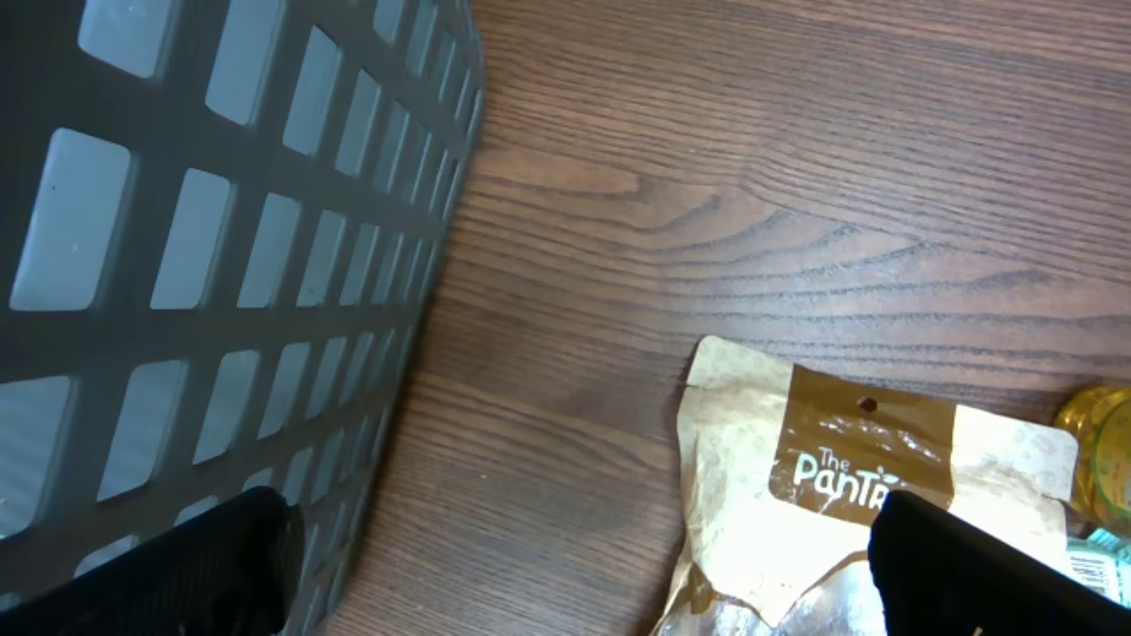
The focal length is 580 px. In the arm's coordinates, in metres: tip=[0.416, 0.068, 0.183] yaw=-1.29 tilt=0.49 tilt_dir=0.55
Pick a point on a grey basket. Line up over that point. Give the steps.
Grey basket: pixel (241, 133)
Going straight down, the gripper lands at: (619, 396)
Offset right in the picture ≈ -0.066 m
Offset up in the picture ≈ 0.070 m
Picture right, in the arm's axes = (cos(yaw), sin(yaw)) = (cos(-1.29), sin(-1.29)) = (0.277, -0.961)
Picture up, in the arm's axes = (-sin(yaw), cos(yaw)) = (0.961, 0.277)
Move = offset right * picture right + offset up * picture up = -0.066 * (0.277, -0.961) + 0.070 * (0.961, 0.277) = (0.049, 0.083) m
New position = tip + move = (0.416, 0.068) + (0.049, 0.083) = (0.465, 0.151) m
Length of the move = sqrt(0.049^2 + 0.083^2) = 0.096 m
Already lined up (within 0.02 m)? 0.096 >= 0.02, so no
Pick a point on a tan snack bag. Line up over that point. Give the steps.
Tan snack bag: pixel (803, 442)
Going straight down, the gripper lands at: (619, 396)
Offset right in the picture ≈ 0.078 m
Offset up in the picture ≈ -0.014 m
Picture right, in the arm's axes = (cos(yaw), sin(yaw)) = (cos(-1.29), sin(-1.29)) = (0.277, -0.961)
Picture up, in the arm's axes = (-sin(yaw), cos(yaw)) = (0.961, 0.277)
Move = offset right * picture right + offset up * picture up = 0.078 * (0.277, -0.961) + (-0.014) * (0.961, 0.277) = (0.008, -0.079) m
New position = tip + move = (0.416, 0.068) + (0.008, -0.079) = (0.424, -0.011) m
Length of the move = sqrt(0.008^2 + (-0.079)^2) = 0.079 m
Already lined up (within 0.02 m)? 0.079 >= 0.02, so no
